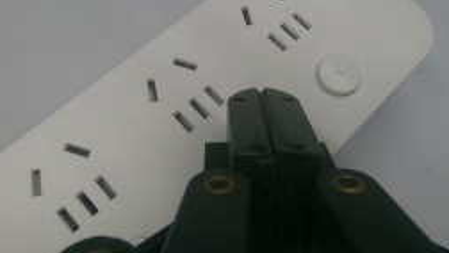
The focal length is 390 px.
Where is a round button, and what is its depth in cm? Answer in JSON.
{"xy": [337, 75], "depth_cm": 12.6}
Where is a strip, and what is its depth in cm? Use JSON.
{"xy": [136, 130], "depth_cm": 11.6}
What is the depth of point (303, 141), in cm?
7.8
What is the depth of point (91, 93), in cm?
11.9
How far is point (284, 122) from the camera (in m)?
0.08
